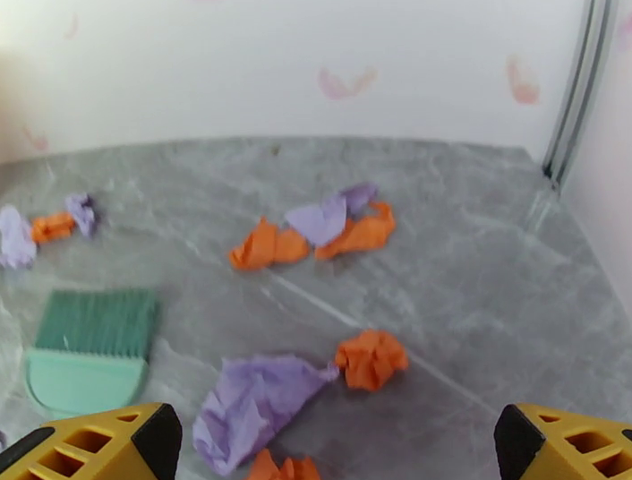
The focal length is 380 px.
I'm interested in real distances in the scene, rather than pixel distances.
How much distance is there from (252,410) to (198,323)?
9.1cm

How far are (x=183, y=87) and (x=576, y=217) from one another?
52.9cm

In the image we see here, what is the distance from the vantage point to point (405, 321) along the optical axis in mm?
264

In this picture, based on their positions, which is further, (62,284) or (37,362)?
(62,284)

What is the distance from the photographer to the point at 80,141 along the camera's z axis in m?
0.465

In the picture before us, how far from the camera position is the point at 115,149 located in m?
0.463

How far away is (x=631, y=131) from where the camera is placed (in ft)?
0.947

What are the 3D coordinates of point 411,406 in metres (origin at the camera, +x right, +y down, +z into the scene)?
(0.059, 0.104, 0.216)

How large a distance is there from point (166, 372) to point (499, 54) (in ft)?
1.538

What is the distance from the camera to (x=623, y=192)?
0.313m

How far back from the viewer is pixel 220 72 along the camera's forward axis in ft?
1.332

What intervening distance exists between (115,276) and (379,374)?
0.766ft

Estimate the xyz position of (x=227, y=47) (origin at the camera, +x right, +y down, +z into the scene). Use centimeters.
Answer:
(-10.4, -22.1, 38.4)

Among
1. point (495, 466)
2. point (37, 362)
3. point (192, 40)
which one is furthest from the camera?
point (192, 40)

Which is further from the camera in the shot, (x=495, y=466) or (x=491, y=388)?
(x=491, y=388)

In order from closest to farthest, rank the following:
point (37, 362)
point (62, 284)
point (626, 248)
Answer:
point (37, 362)
point (62, 284)
point (626, 248)

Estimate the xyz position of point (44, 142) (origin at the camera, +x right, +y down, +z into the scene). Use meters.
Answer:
(-0.436, -0.153, 0.460)

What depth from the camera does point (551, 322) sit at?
0.832 feet

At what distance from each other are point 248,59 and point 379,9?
15.9 centimetres

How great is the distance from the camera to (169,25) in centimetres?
36.0

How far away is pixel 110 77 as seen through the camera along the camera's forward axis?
400mm

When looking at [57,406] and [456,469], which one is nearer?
[456,469]

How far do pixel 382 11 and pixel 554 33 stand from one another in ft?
0.723
